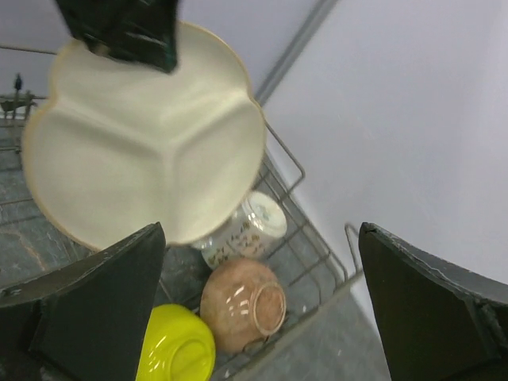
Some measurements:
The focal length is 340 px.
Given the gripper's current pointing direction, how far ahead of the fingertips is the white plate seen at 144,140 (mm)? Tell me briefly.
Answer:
Estimated 133 mm.
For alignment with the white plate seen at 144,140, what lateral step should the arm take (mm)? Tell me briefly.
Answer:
Roughly 100 mm to the left.
